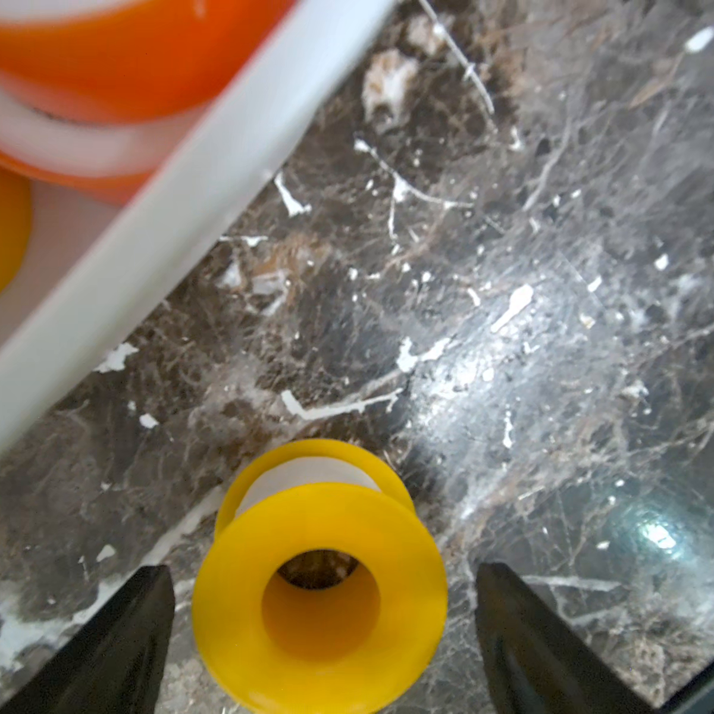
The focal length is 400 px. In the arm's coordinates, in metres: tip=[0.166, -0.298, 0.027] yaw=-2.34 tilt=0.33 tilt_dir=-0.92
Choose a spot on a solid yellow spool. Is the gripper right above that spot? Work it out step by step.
Solid yellow spool: pixel (327, 650)
Spot straight below the gripper: (317, 534)
Gap right in the image ~ 0.001 m
Gap up in the image ~ -0.014 m
Image right, in the arm's axes = (cos(yaw), sin(yaw)) = (cos(-2.34), sin(-2.34)) = (-0.696, -0.718)
Image up, in the arm's axes = (-sin(yaw), cos(yaw)) = (0.718, -0.696)
Move = gap right * image right + gap up * image up = 0.001 * (-0.696, -0.718) + (-0.014) * (0.718, -0.696) = (-0.011, 0.009) m
Target = tip + move = (0.166, -0.298) + (-0.011, 0.009) = (0.155, -0.289) m
Distance to move = sqrt((-0.011)**2 + 0.009**2) = 0.014 m
Lined up (within 0.02 m)? 0.014 < 0.02, so yes
